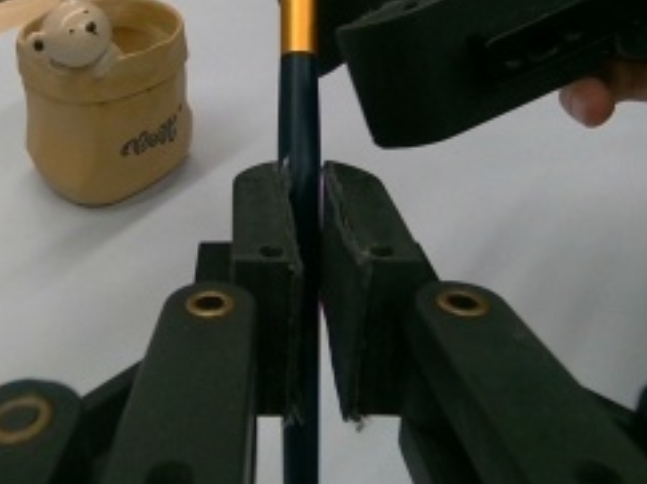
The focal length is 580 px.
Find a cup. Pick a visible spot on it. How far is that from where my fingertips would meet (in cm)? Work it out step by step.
Where the fingertips would meet: at (293, 217), depth ≈ 11.4 cm
Cup: at (108, 105), depth ≈ 25.4 cm
Forward = object depth - fingertip depth = 25.4 - 11.4 = 14.0 cm
Right of the fingertips ≈ -6.9 cm
Down from the fingertips ≈ -4.0 cm
Straight-line distance = √(forward² + right² + down²) = √(14.0² + (-6.9)² + (-4.0)²) = 16.1 cm
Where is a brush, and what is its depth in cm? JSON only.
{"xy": [298, 20], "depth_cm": 10.1}
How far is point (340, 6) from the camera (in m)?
0.147
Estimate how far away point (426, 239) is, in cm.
27.5
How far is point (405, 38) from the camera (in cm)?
9.2
